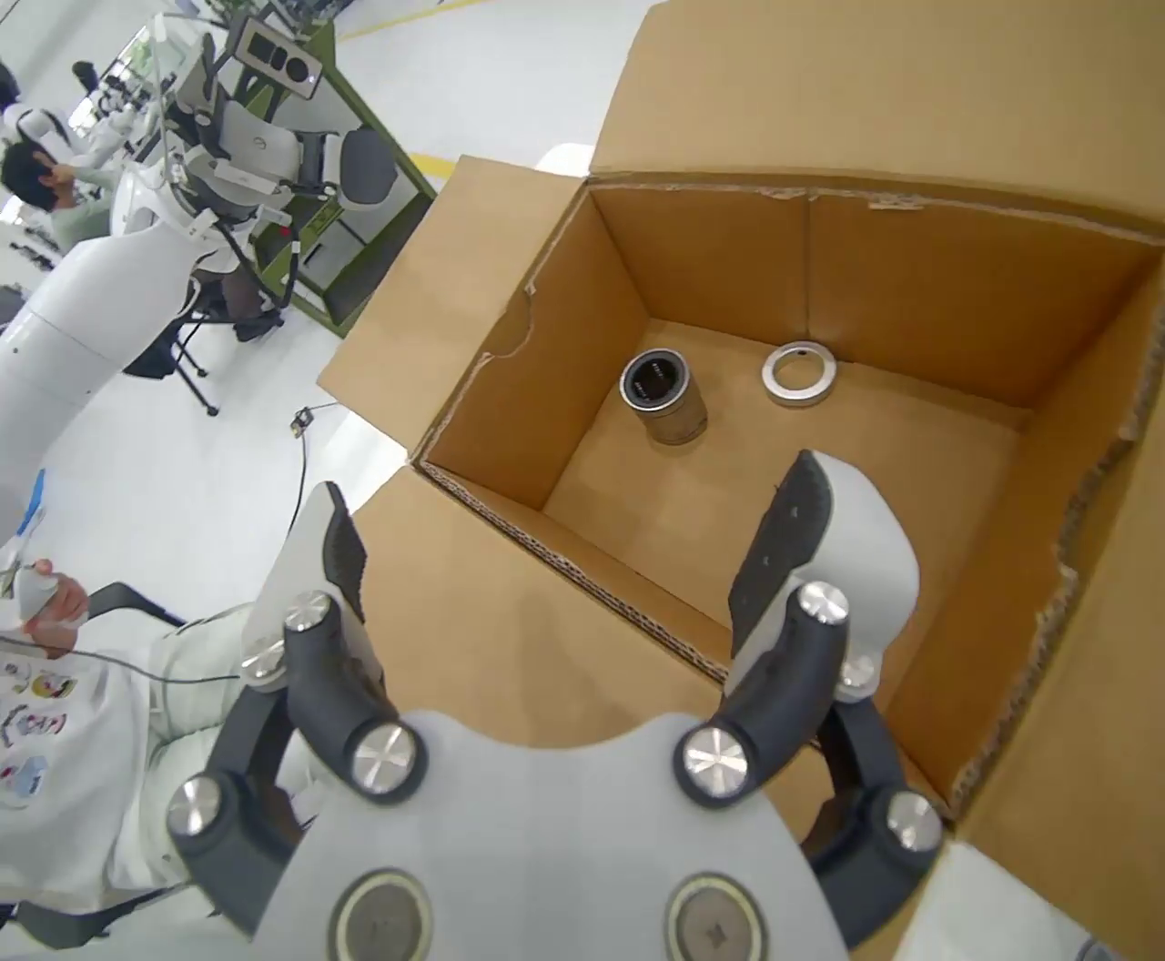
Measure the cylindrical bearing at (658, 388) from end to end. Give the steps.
True size ≈ 7.8 cm
Endpoints: (641, 354), (685, 441)
Apparent size = √((685 − 641)² + (441 − 354)²) = 97 px
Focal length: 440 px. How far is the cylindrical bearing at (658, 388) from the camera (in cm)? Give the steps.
Distance from the camera = focal length × true size / apparent size = 440 × 7.8 / 97 = 35.4 cm
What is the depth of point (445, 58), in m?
2.449
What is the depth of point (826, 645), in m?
0.069
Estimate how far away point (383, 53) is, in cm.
297.4
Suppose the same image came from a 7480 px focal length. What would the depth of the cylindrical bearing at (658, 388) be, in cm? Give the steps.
Distance from the camera = focal length × true size / apparent size = 7480 × 7.8 / 97 = 601.5 cm
